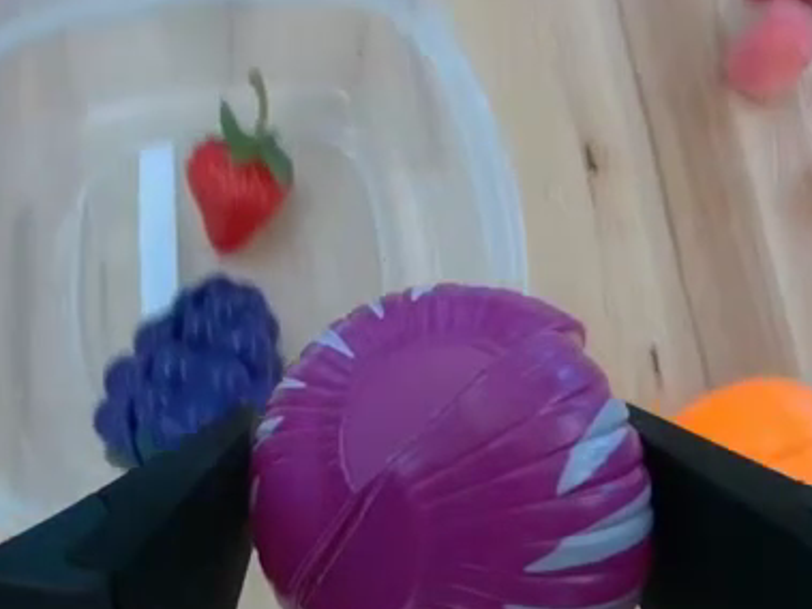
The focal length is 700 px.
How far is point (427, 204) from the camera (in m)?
0.244
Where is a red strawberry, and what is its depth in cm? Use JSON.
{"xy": [238, 168], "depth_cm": 20.4}
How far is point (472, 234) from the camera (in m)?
0.243
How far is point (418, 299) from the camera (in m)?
0.091
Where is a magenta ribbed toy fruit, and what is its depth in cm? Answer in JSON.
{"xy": [453, 487], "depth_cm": 7.5}
